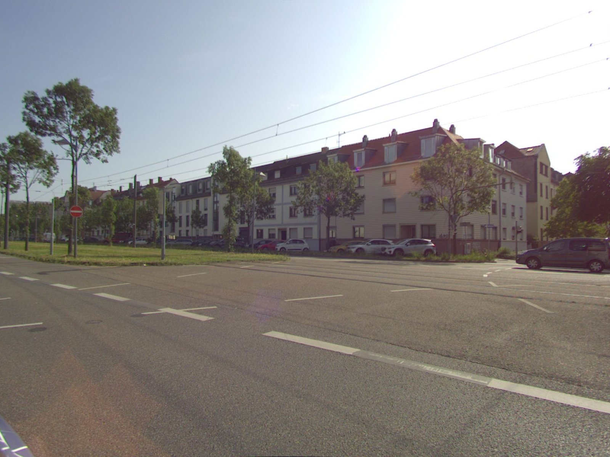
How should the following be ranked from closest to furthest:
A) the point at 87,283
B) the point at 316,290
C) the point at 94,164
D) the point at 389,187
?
the point at 316,290 < the point at 87,283 < the point at 94,164 < the point at 389,187

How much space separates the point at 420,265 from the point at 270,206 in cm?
2394

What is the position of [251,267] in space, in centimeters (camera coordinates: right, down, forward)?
(-306, 220, 2160)

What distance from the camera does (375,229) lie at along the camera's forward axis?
4459cm

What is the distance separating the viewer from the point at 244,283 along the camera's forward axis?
1366 centimetres

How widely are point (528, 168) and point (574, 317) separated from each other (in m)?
60.1

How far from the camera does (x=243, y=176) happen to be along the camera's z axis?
2897 centimetres

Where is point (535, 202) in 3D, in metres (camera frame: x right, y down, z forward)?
(34.43, -3.81, 58.25)

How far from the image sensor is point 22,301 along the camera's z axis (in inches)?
419

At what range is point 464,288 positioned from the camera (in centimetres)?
1187

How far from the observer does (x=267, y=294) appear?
10.8 meters

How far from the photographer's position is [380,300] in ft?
31.4

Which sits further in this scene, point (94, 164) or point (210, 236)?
point (210, 236)

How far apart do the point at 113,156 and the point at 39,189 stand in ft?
48.2

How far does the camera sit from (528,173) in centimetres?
5895

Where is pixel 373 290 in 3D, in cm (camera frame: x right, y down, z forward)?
(201, 179, 1137)

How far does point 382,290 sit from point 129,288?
28.3 feet

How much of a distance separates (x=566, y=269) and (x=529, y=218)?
142 feet

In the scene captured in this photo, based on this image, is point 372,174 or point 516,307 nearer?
point 516,307

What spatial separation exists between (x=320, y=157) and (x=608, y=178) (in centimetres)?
3436

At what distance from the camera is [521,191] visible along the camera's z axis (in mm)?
53205

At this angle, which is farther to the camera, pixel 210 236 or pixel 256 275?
pixel 210 236

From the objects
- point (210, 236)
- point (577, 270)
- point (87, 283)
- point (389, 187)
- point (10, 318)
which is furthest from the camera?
point (210, 236)
